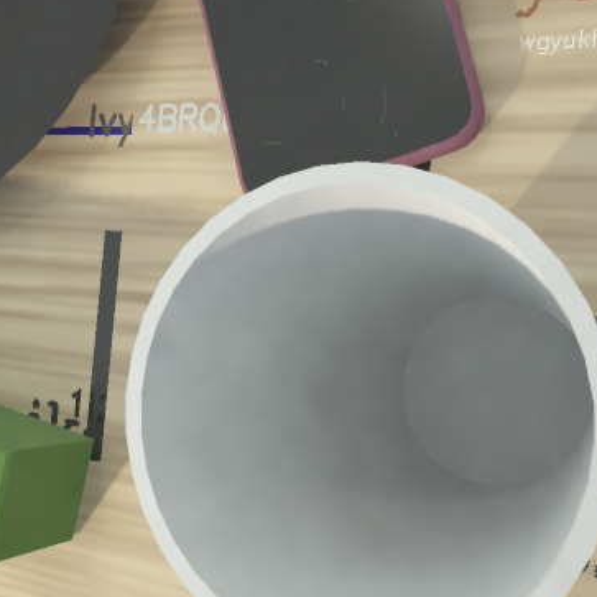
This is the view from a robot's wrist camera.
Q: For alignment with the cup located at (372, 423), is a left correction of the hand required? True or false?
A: False
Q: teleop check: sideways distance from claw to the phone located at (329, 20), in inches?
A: Right: 0.7 in
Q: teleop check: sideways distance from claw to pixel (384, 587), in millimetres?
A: Right: 17 mm
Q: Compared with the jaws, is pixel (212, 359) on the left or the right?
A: Left
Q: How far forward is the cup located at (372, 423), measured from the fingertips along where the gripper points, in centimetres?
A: About 11.4 cm
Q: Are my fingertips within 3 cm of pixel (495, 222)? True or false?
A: False
